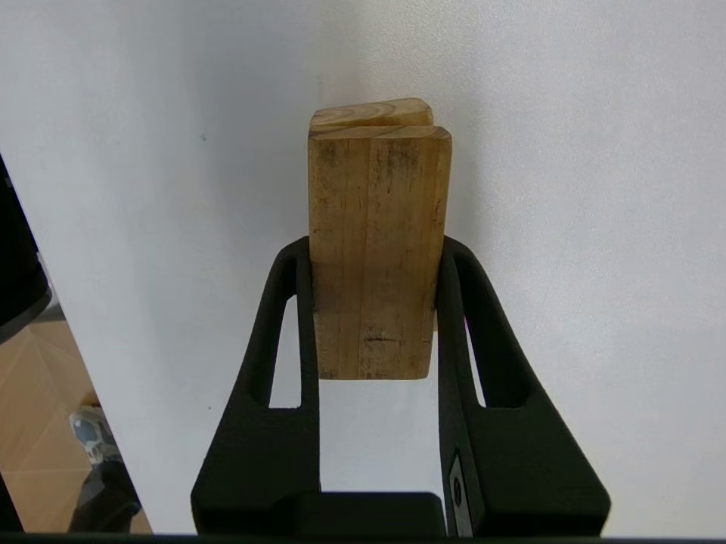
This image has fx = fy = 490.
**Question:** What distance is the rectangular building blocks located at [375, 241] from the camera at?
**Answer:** 11.7 centimetres

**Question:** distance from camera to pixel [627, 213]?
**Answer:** 17.5 centimetres

